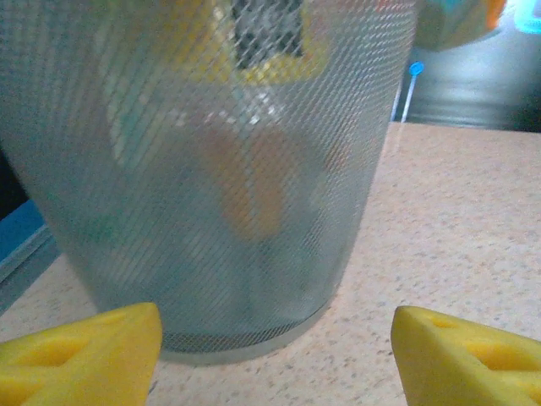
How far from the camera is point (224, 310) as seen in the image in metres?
0.17

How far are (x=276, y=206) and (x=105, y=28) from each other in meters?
0.09

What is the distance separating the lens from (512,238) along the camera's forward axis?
314 mm

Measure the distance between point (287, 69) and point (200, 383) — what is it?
0.19 m

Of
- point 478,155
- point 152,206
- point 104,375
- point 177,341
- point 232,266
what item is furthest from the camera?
point 478,155

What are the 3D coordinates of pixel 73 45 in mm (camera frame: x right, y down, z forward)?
(-61, -48, 100)

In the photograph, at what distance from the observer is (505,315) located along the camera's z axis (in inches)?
9.59

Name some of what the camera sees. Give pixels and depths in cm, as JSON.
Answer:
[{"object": "orange bottle", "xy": [247, 188], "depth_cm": 13.3}]

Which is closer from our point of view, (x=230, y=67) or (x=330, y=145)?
(x=230, y=67)

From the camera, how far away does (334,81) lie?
0.12 meters

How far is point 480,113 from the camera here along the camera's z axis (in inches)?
20.43

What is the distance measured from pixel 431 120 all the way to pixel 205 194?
1.698 feet

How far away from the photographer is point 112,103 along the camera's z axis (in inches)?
4.27

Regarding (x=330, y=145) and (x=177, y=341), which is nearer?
(x=330, y=145)

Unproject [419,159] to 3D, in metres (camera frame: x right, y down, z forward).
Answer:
(0.200, -0.058, 0.440)

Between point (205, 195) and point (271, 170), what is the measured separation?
0.03 m

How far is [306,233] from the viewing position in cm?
16.3

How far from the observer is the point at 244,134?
12.0 centimetres
